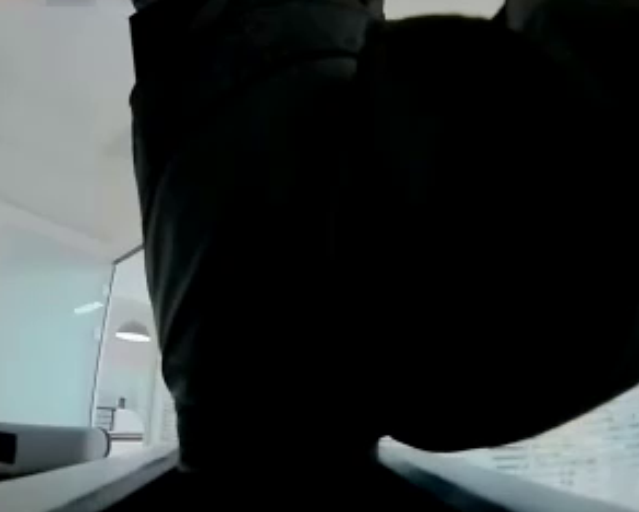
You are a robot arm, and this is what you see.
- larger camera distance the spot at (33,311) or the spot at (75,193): The spot at (75,193).
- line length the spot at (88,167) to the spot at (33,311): 1.17 m.
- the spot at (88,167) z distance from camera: 2.24 m.
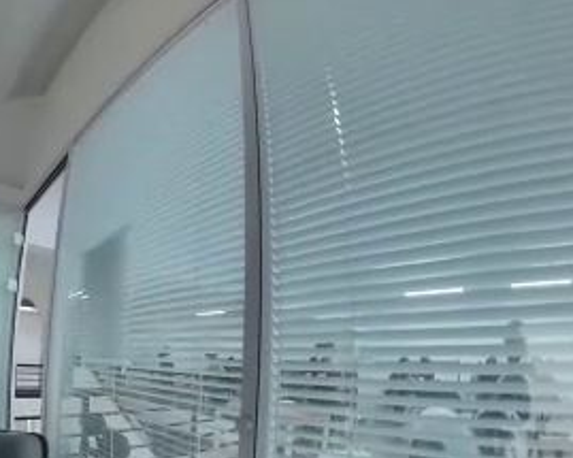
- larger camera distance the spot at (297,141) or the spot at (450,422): The spot at (297,141).
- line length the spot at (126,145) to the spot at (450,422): 1.21 m.
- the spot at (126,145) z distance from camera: 1.10 m.
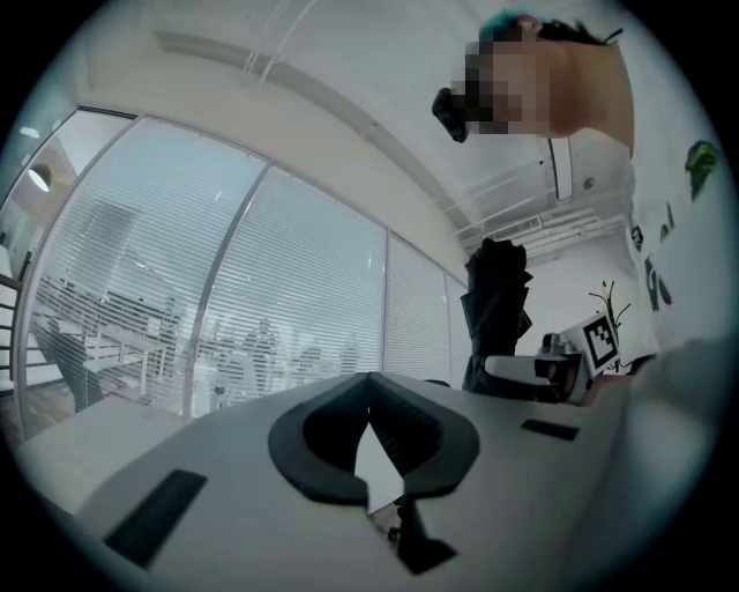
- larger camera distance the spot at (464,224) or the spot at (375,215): The spot at (464,224).
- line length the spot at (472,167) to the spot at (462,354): 2.58 m.
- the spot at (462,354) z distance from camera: 2.09 m.
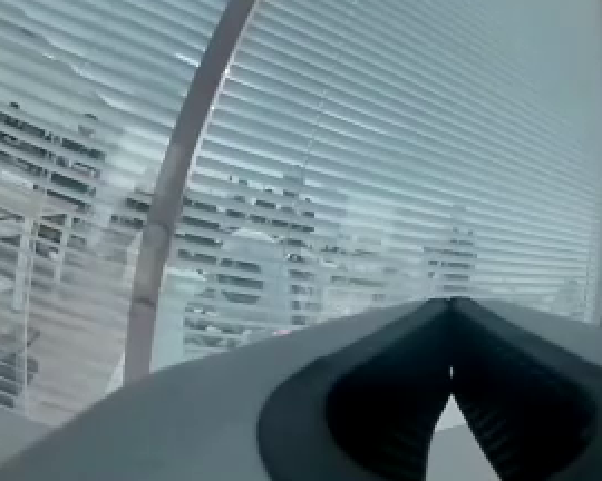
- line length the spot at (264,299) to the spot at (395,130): 0.34 m.
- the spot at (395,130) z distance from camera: 0.54 m.
